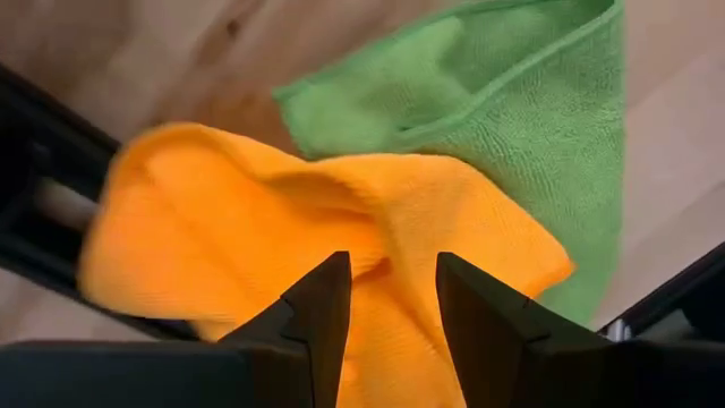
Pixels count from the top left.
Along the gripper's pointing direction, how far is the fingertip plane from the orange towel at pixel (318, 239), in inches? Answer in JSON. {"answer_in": 1.8}
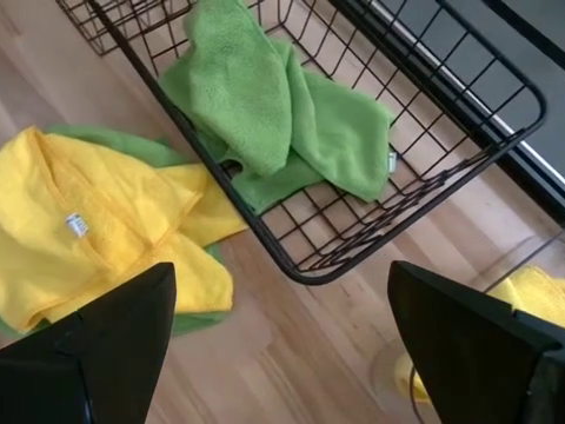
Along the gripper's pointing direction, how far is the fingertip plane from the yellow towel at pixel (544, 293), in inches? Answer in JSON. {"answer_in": 5.2}
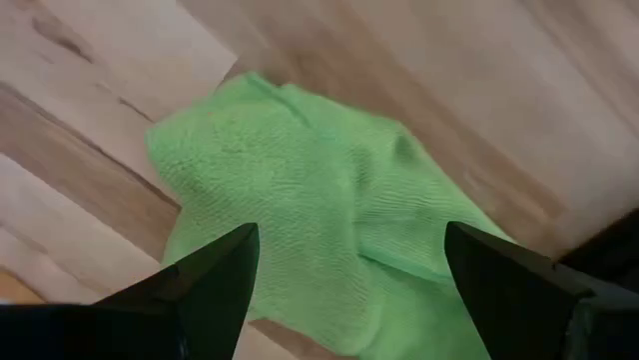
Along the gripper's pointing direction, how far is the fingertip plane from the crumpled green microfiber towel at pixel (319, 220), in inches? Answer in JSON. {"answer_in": 2.2}
